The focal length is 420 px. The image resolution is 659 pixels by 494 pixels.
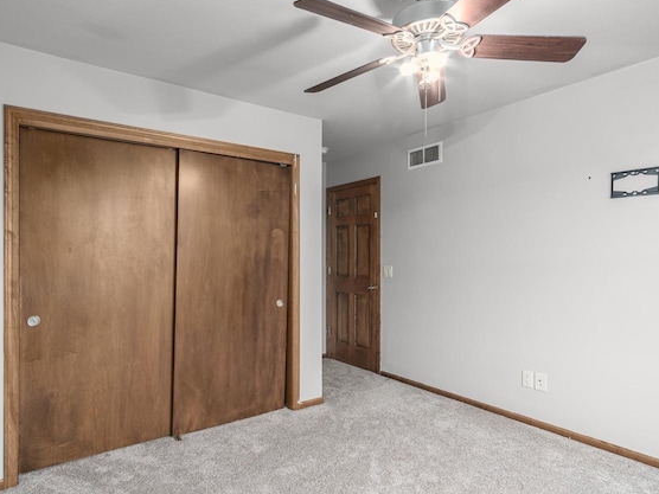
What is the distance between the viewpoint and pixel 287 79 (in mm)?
2662

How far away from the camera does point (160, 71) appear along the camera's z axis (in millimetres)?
2549

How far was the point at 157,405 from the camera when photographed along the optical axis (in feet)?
8.95

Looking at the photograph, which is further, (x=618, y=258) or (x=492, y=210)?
(x=492, y=210)

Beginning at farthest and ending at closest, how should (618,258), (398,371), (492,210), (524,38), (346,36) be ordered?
(398,371) → (492,210) → (618,258) → (346,36) → (524,38)

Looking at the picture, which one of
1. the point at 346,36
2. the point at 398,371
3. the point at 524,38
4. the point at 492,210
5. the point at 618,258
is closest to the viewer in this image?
the point at 524,38

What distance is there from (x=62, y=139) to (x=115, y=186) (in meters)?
0.38

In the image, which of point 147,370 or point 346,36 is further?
point 147,370

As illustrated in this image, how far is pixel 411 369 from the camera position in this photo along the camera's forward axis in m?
3.98

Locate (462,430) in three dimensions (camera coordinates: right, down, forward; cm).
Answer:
(93, 128, 294)

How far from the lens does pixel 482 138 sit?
341 centimetres

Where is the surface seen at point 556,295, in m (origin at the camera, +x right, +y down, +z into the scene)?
(1.58, 0.34, 2.95)

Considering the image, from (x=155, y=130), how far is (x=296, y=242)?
1308 mm

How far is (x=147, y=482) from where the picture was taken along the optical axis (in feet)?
7.30

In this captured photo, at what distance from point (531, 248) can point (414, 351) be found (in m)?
1.47

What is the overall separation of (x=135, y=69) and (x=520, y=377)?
3.38 metres

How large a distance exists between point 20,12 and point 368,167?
3.22m

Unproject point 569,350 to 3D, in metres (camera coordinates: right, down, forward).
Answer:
(1.62, 0.70, 2.88)

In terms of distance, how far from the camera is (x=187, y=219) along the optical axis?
282 centimetres

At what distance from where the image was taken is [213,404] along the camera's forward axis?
295cm

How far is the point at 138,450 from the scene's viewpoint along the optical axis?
2566 mm

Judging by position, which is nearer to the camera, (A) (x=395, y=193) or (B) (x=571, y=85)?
(B) (x=571, y=85)

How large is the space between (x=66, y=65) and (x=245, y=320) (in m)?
1.99
